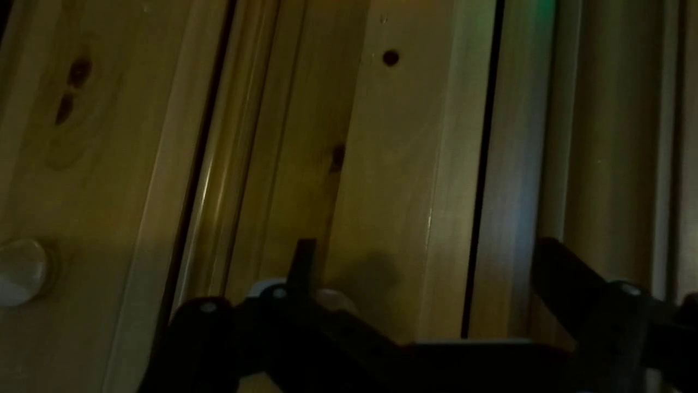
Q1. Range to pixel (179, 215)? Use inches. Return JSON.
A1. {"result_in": 10.5}

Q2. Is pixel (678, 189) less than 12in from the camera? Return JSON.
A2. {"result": true}

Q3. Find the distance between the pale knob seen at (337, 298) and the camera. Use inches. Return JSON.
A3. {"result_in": 9.1}

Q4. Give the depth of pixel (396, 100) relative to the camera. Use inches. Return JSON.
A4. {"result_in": 10.0}

